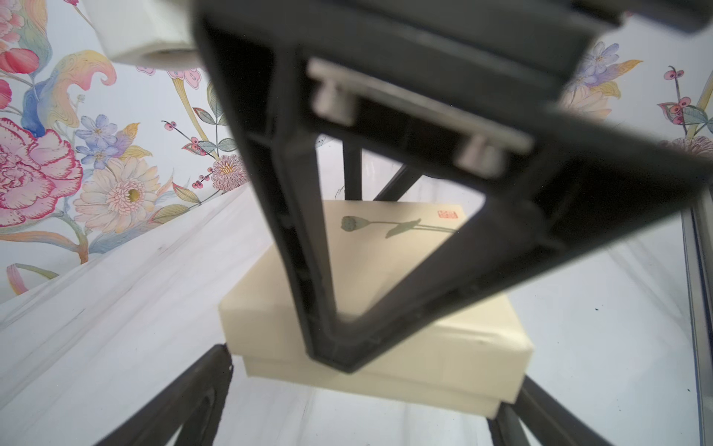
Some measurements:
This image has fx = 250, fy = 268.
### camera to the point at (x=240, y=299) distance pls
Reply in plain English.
The point at (x=240, y=299) sits 7.6 cm from the camera.

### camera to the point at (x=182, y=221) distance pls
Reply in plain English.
The point at (x=182, y=221) sits 49.4 cm from the camera.

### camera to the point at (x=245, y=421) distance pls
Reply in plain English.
The point at (x=245, y=421) sits 22.7 cm from the camera.

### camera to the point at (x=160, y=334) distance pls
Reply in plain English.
The point at (x=160, y=334) sits 30.7 cm from the camera.

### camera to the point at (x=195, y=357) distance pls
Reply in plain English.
The point at (x=195, y=357) sits 27.8 cm from the camera.

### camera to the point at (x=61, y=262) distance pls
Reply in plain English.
The point at (x=61, y=262) sits 42.1 cm from the camera.

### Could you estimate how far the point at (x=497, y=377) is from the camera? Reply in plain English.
The point at (x=497, y=377) appears at a camera distance of 6.8 cm.

